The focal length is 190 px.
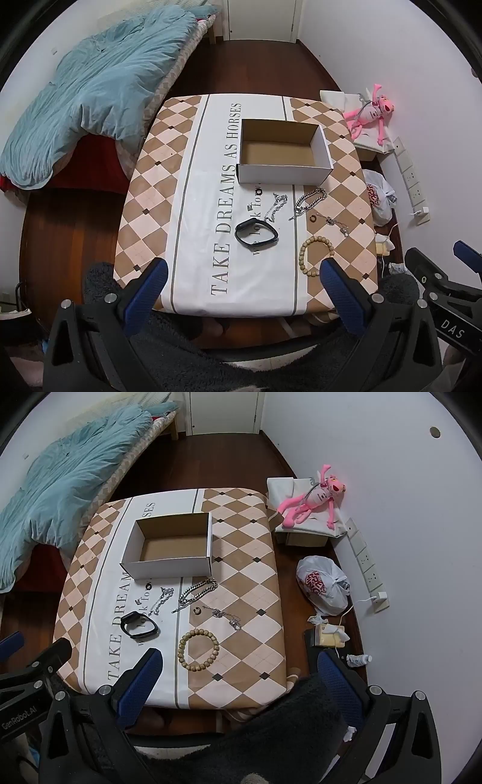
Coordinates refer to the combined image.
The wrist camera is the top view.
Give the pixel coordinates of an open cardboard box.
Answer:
(284, 151)

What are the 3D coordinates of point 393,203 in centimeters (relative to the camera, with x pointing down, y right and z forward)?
(-0.3, 72.2, 66.1)

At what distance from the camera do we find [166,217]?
351 mm

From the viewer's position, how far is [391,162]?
0.725 m

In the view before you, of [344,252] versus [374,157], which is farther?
[374,157]

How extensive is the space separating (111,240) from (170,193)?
68.5 cm

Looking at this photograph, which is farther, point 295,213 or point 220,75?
point 220,75

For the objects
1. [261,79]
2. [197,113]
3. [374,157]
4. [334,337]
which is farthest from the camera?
[261,79]

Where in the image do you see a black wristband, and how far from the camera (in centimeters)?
(256, 237), 33.7 centimeters

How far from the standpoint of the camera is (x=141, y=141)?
0.466 meters

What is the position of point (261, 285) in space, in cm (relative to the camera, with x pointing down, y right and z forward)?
(14.4, 3.5, 30.4)

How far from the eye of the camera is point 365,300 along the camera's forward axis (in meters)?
0.062

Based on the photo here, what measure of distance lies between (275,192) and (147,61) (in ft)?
2.030

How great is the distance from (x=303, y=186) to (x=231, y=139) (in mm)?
201

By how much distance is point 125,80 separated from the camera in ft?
1.177

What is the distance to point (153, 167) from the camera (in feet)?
1.296

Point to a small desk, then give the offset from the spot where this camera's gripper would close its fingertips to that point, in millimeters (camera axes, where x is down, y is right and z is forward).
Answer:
[211,271], offset (85, -55, 183)

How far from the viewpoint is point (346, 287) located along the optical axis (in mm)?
75

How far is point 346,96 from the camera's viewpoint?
83.8 cm

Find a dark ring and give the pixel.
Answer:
[259, 190]

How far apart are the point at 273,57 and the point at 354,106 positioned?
1150mm
